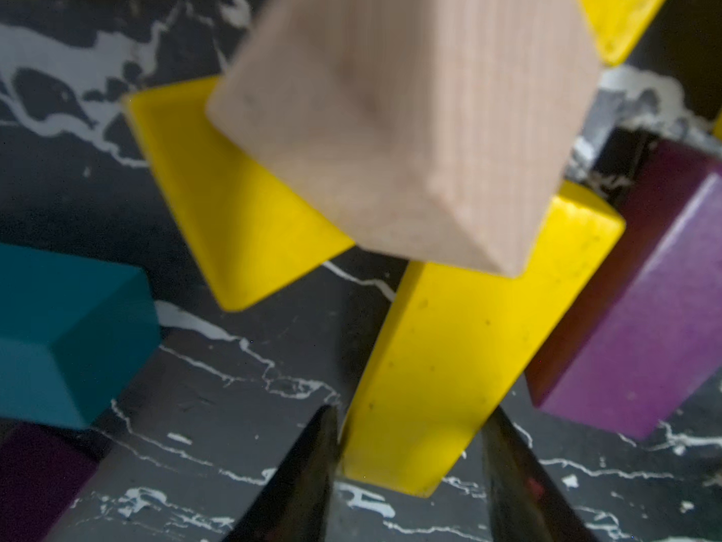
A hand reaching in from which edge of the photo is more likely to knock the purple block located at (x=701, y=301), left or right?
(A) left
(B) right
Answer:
(B)
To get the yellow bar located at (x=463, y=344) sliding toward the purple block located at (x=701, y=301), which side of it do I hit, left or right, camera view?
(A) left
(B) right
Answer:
(A)
